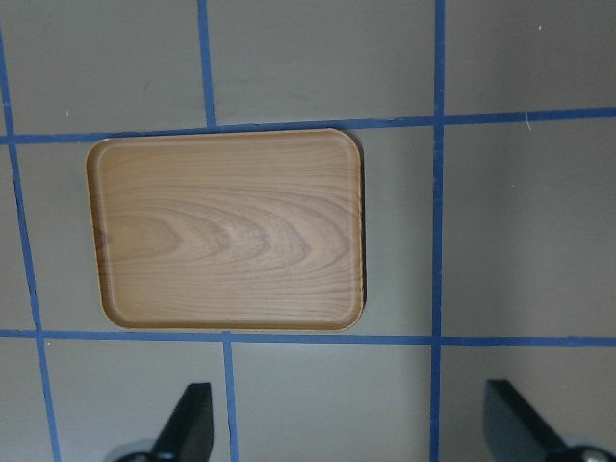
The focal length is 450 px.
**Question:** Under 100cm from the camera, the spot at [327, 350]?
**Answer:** yes

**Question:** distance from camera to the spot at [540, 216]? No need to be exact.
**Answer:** 46cm

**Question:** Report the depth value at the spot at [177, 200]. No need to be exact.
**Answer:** 50cm

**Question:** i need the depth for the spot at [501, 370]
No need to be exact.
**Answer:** 49cm

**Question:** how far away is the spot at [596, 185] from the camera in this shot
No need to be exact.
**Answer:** 45cm

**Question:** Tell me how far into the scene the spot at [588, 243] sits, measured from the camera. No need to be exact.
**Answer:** 46cm

